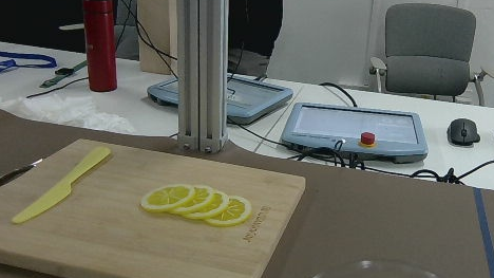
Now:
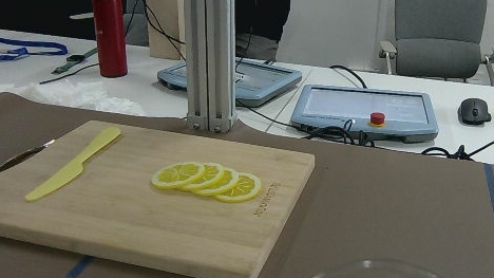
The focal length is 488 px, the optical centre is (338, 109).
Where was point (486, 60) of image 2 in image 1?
[474, 79]
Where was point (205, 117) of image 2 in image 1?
[196, 138]
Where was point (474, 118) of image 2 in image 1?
[463, 139]
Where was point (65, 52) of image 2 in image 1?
[54, 65]
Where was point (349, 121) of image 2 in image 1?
[340, 141]
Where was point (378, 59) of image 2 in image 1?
[368, 75]
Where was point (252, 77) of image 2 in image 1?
[243, 94]
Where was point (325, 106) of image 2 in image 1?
[316, 124]
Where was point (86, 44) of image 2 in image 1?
[75, 57]
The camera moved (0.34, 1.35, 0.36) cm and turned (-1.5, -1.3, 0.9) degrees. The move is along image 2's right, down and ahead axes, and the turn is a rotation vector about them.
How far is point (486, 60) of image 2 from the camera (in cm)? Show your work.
Match in image 1: (474, 79)
Lens distortion: small
With the camera's turn undone = (474, 79) rotated by (1.5, 1.3, -0.9) degrees = (486, 64)
Disparity in y = 64 - 60 = 4 px, too small to triangulate
Estimated depth: about 231.7 cm
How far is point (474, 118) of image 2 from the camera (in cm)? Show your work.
Match in image 1: (463, 139)
Lens distortion: small
With the camera's turn undone = (463, 139) rotated by (1.5, 1.3, -0.9) degrees = (475, 124)
Disparity in y = 124 - 118 = 6 px, too small to triangulate
Estimated depth: about 107.8 cm
